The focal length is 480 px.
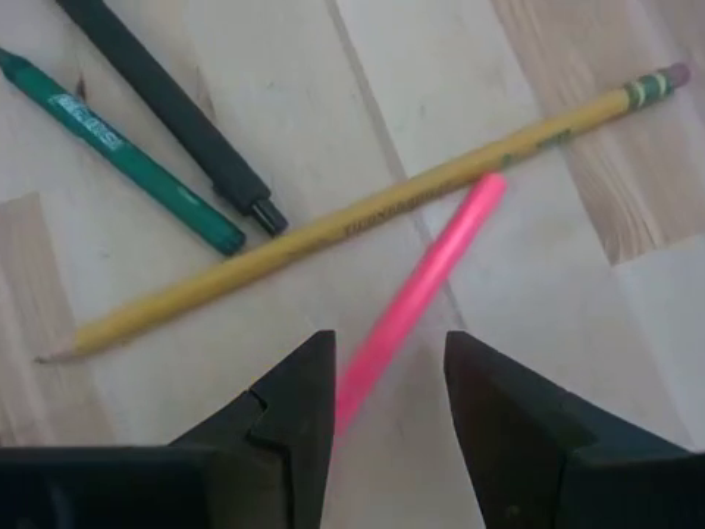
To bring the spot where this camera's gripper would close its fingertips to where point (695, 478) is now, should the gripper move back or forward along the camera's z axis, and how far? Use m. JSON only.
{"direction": "back", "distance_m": 0.069}

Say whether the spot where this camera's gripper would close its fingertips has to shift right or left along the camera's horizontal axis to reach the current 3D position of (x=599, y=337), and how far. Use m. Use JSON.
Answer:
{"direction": "right", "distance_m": 0.056}

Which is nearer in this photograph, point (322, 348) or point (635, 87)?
point (322, 348)

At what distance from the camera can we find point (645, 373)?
0.408 feet

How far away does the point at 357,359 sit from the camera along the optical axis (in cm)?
12.1

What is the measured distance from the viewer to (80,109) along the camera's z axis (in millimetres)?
125

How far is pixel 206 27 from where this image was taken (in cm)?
13.7

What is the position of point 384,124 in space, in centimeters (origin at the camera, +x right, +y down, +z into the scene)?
(0.9, -3.9, 13.3)

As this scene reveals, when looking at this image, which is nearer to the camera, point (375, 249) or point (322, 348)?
point (322, 348)

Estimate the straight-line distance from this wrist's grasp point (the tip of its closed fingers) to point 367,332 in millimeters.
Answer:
15

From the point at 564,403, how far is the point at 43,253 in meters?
0.127

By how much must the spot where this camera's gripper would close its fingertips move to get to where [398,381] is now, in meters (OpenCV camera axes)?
(0.003, 0.010, 0.013)

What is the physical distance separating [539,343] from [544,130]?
2.26 inches

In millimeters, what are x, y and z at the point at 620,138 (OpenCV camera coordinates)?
(75, -35, 135)

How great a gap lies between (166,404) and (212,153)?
0.065m

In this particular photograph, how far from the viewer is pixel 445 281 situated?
4.98 inches

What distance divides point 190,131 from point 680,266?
136 millimetres

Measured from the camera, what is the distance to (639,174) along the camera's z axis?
0.133 m

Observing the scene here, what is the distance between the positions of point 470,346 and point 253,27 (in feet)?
0.352

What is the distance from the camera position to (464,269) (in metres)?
0.127

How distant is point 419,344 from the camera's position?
123 millimetres

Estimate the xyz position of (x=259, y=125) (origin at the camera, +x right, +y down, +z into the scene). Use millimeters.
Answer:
(-26, -38, 132)

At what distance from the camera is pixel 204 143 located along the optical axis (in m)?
0.124

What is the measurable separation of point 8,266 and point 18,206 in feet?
0.054
